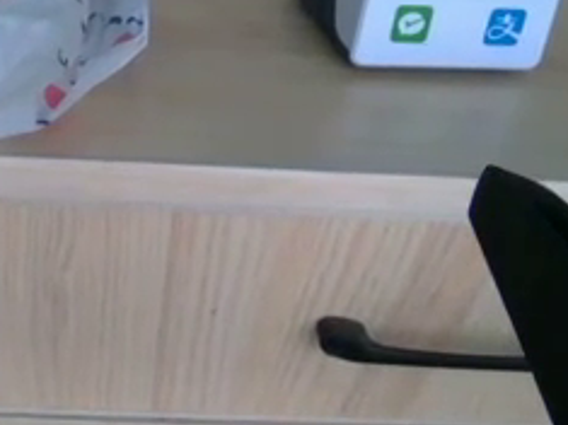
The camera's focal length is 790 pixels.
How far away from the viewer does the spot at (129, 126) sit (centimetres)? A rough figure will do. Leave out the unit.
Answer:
30
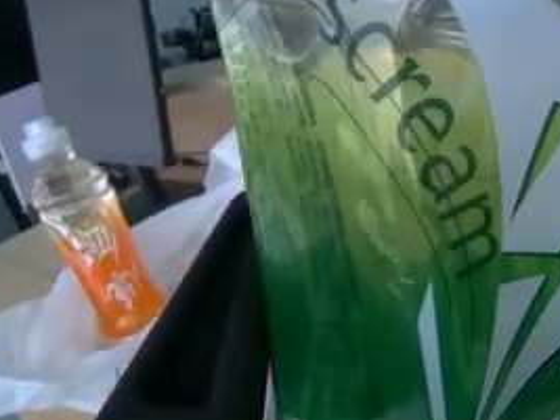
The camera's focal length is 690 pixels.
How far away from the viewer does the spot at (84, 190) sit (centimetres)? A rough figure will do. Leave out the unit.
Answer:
66
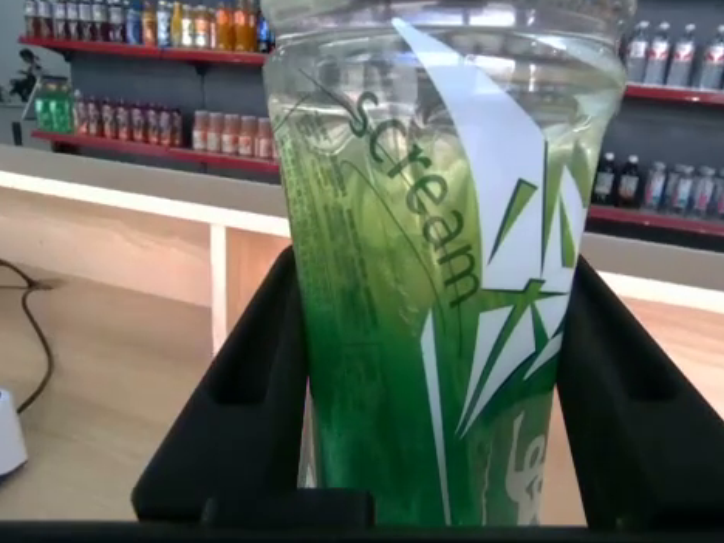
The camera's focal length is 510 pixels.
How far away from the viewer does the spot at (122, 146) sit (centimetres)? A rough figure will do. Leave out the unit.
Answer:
228
